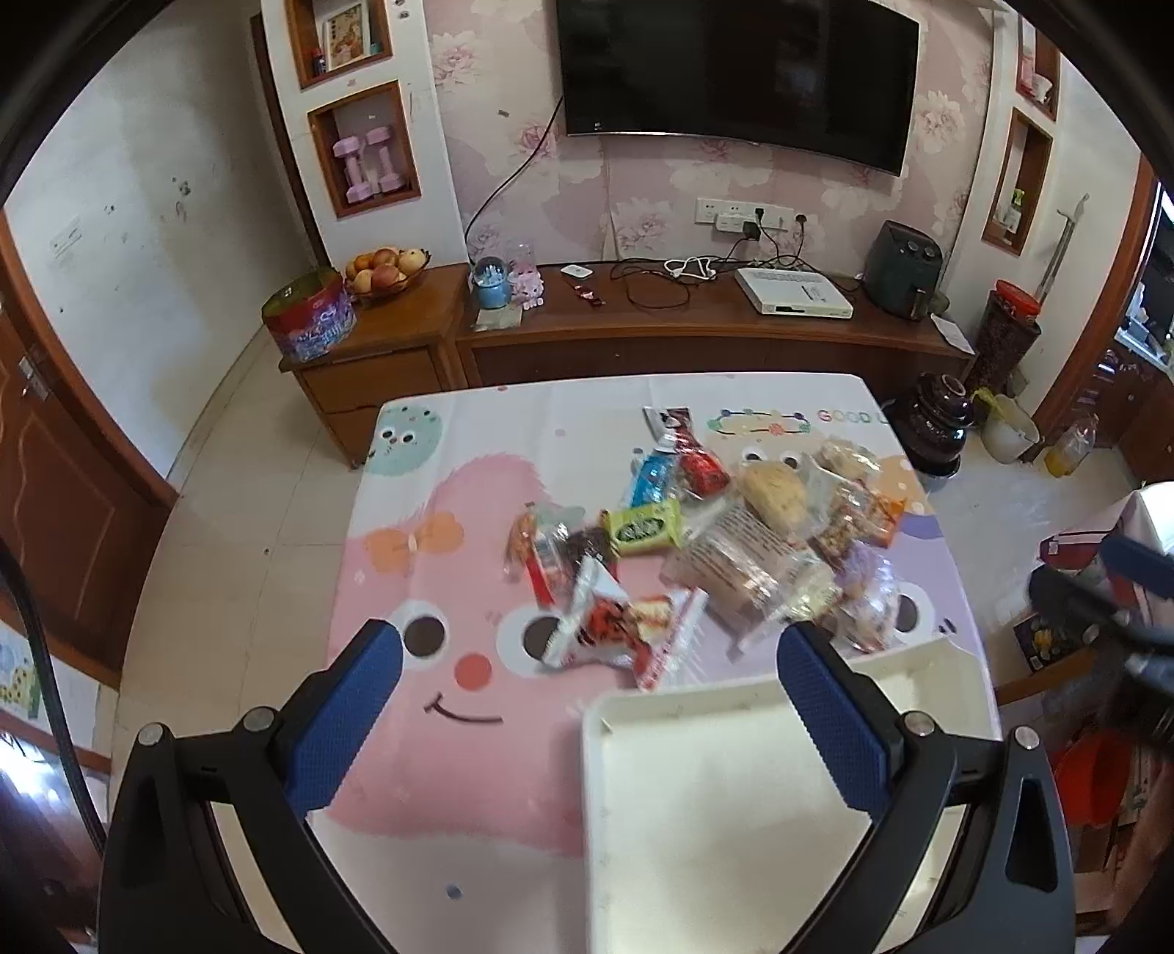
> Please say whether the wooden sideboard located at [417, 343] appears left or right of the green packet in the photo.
left
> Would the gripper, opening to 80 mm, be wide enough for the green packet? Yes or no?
yes
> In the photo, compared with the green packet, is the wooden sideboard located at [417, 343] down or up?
up
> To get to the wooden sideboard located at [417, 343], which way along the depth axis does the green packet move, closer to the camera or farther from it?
farther
